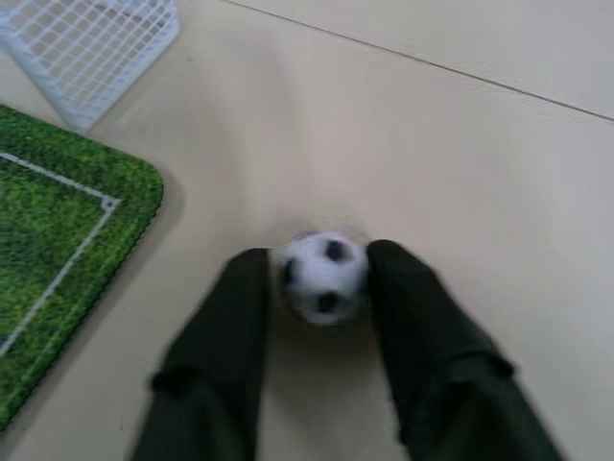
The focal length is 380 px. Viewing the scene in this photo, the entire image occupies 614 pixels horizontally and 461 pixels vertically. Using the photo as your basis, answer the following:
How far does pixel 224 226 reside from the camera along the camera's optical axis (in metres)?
0.11

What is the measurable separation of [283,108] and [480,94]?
0.07 metres

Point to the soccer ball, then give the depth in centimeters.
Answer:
(323, 276), 8.3 centimeters

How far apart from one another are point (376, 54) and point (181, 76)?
78 mm

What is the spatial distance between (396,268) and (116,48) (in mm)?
131

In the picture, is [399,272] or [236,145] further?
[236,145]

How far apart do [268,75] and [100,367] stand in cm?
11.4

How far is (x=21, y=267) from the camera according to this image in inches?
4.17

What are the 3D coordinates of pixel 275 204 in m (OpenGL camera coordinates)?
(-0.008, 0.008, -0.118)

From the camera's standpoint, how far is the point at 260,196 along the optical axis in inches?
4.70

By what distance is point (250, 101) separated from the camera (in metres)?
0.14

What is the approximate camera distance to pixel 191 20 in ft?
0.53

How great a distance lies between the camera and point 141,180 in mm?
118

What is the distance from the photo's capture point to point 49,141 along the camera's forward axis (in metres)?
0.12

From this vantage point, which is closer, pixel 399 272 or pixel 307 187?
pixel 399 272

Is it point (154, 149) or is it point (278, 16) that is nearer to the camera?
point (154, 149)

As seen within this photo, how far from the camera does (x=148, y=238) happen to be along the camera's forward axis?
11.2cm

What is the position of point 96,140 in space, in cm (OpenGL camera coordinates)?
(-7.1, 3.1, -13.0)
